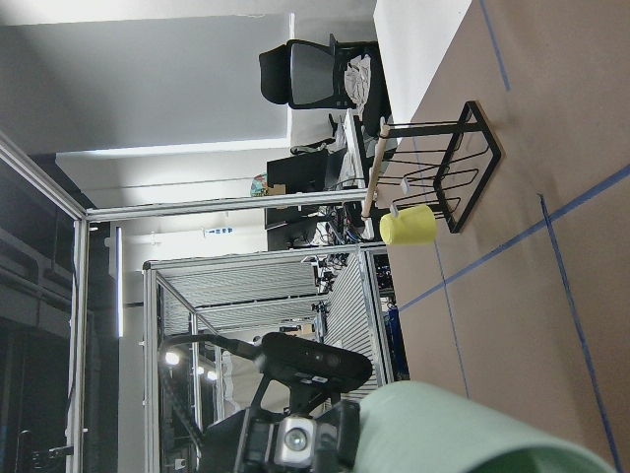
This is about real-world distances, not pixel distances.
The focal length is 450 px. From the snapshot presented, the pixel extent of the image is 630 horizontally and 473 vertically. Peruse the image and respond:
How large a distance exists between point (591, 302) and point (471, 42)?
47.5 centimetres

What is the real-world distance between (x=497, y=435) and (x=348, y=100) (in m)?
3.406

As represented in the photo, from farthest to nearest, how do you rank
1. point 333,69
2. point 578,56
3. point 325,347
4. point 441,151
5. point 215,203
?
1. point 333,69
2. point 215,203
3. point 441,151
4. point 578,56
5. point 325,347

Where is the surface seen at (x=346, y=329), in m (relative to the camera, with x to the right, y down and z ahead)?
(0.168, 0.535, 2.573)

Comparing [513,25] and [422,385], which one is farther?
[513,25]

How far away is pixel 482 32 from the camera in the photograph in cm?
73.5

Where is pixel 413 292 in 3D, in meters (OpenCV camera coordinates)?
(0.261, 0.153, 1.217)

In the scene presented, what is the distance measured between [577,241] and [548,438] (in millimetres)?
460

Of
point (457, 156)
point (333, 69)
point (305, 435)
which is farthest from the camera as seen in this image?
point (333, 69)

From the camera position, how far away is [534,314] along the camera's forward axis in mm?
670

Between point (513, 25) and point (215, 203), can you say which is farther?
point (215, 203)

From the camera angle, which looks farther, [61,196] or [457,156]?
[61,196]

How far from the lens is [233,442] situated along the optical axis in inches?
9.88

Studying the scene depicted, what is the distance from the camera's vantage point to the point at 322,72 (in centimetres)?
326.6

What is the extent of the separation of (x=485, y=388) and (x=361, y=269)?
1219 mm

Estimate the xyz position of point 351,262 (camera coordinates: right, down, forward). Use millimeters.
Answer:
(173, 134, 2203)

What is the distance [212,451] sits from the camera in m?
0.258

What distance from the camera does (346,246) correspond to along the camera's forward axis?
207.5 cm

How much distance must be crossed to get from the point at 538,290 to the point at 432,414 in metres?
0.538

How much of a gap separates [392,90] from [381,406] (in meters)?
1.492

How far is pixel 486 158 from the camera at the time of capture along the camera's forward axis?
754 millimetres

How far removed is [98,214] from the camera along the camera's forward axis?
4.533ft

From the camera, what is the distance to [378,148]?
755 millimetres
